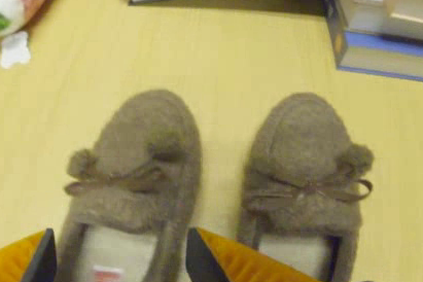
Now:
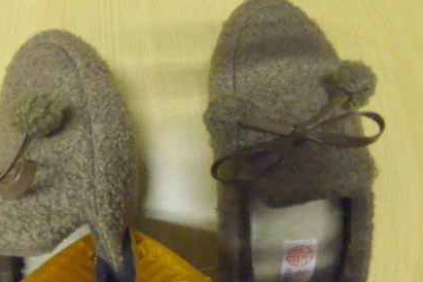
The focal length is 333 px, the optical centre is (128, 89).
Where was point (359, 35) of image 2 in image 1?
[376, 135]
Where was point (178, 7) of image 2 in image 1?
[237, 89]
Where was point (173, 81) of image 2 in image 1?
[218, 145]
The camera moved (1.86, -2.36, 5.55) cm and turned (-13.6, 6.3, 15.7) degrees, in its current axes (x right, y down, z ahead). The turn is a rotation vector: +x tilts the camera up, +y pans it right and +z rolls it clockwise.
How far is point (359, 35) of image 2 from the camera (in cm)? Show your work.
Same point in image 1: (376, 135)
Lens distortion: too large to triangulate
Depth ≈ 20.5 cm
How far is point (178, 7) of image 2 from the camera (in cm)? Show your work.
Same point in image 1: (237, 89)
Lens distortion: too large to triangulate
Depth ≈ 24.7 cm
